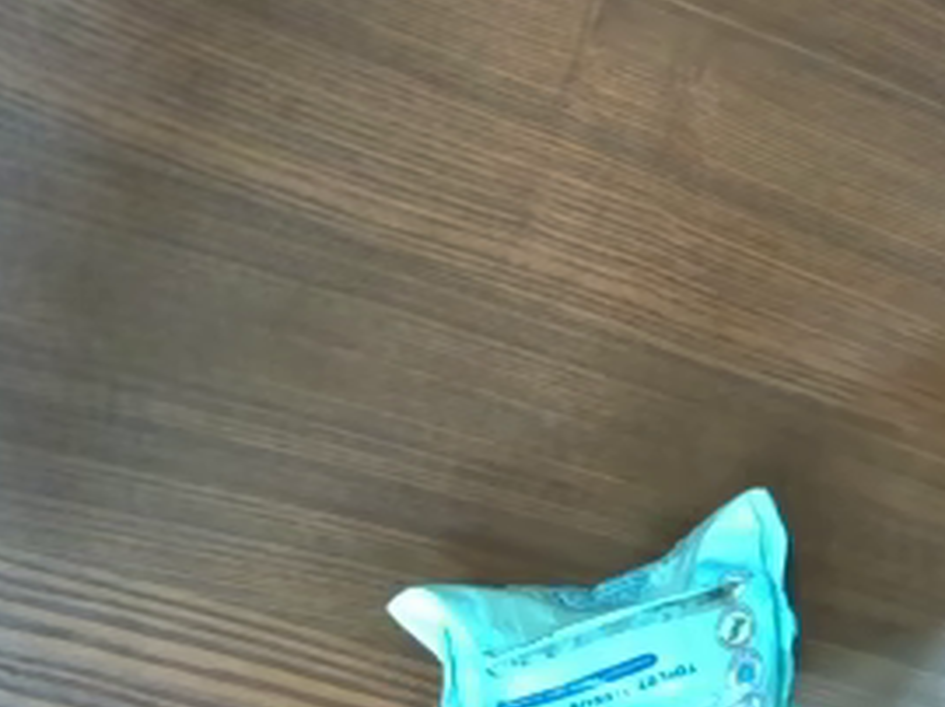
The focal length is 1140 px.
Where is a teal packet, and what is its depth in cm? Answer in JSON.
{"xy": [607, 656], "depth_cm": 33.2}
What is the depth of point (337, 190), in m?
0.341
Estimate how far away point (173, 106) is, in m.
0.327
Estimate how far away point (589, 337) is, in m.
0.366
